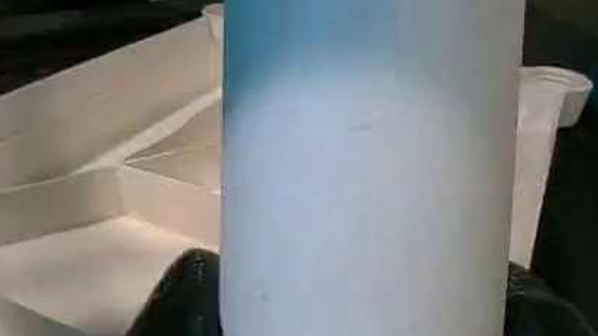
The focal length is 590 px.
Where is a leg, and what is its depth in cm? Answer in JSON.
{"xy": [366, 246], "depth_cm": 6.9}
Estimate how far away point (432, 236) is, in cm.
6.9
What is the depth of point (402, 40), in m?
0.067
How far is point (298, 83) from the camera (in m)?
0.070
